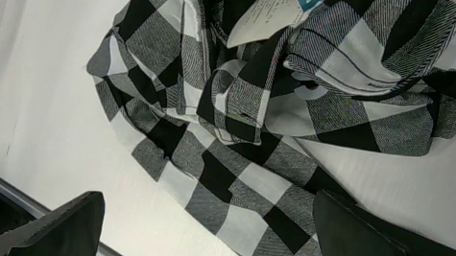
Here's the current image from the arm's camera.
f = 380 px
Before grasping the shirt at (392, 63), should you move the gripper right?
Yes
